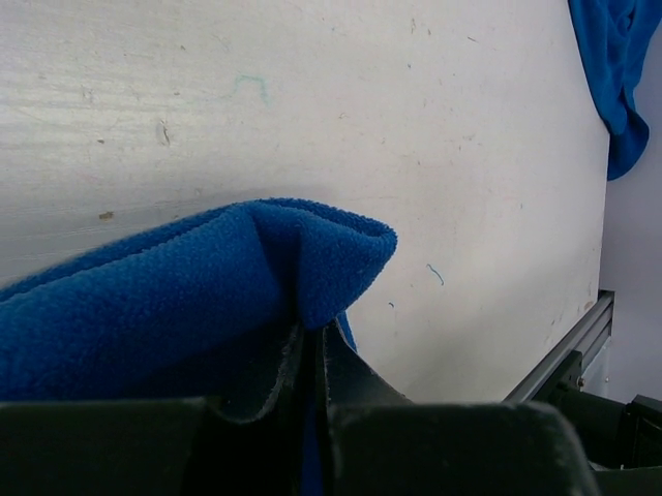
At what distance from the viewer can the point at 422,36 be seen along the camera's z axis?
0.208 metres

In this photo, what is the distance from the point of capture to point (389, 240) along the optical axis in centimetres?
12.5

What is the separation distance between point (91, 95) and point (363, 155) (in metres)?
0.110

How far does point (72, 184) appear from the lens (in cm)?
10.4

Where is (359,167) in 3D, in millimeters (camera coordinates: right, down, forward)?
(10, -38, 183)

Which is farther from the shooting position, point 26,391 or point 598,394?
point 598,394

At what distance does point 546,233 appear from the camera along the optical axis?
37.9 centimetres

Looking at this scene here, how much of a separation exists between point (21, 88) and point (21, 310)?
53 mm

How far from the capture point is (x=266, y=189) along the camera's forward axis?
148 millimetres

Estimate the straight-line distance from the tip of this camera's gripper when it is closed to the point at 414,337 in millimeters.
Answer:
100

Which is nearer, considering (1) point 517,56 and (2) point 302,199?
(2) point 302,199

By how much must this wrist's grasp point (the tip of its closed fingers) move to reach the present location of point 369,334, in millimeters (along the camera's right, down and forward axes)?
(24, 17, 52)

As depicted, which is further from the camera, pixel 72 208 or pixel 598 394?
pixel 598 394

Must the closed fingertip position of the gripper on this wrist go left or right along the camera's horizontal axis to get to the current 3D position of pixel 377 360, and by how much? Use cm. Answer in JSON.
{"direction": "right", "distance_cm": 2.8}

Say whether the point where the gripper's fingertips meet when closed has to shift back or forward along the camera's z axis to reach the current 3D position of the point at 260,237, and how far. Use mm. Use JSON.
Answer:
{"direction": "back", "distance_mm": 21}

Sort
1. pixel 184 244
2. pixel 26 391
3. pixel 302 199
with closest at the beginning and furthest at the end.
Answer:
1. pixel 26 391
2. pixel 184 244
3. pixel 302 199

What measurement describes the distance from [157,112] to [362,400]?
0.100m

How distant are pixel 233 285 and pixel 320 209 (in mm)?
39

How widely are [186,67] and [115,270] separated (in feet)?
0.213

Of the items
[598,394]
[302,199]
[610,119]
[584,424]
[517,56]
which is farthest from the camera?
[598,394]

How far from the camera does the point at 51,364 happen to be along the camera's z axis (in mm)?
92

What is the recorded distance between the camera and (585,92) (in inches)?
16.92

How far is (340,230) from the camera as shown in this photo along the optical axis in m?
0.120

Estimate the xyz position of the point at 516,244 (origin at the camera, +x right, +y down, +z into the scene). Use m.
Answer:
(0.146, -0.006, 0.328)

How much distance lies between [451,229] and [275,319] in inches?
5.84

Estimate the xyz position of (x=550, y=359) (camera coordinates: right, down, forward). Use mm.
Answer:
(228, 115, 427)

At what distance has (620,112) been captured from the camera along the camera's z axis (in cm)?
50.0
